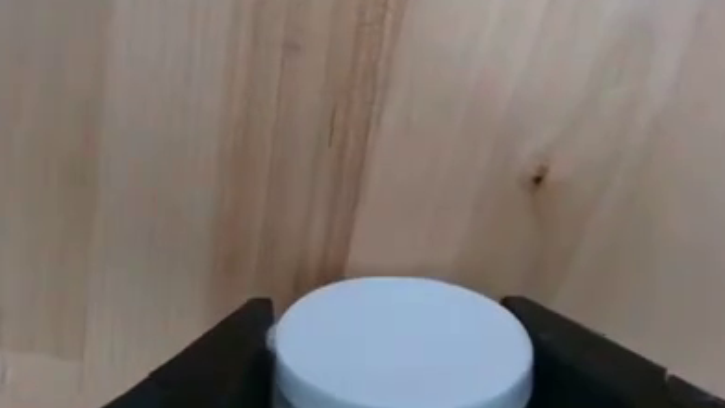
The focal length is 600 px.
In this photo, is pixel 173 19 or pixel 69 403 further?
pixel 69 403

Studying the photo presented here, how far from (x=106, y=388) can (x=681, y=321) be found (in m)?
0.111

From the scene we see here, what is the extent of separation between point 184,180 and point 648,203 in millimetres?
81

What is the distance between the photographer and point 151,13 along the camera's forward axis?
0.095m

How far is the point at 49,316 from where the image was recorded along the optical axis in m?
0.110

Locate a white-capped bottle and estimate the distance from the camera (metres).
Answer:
(395, 353), 0.083 metres

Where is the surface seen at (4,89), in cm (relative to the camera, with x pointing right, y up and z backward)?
(-6.0, 1.9, -9.8)

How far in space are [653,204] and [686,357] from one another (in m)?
0.033

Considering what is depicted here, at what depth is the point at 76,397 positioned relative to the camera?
0.378 feet

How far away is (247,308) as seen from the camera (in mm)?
96

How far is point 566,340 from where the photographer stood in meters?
0.086

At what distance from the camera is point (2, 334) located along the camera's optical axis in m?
0.111

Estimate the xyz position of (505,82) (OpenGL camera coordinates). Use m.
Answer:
(0.023, 0.020, -0.100)

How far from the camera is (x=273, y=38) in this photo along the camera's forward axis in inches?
3.80

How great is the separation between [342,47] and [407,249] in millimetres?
37

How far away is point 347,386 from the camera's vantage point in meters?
0.077
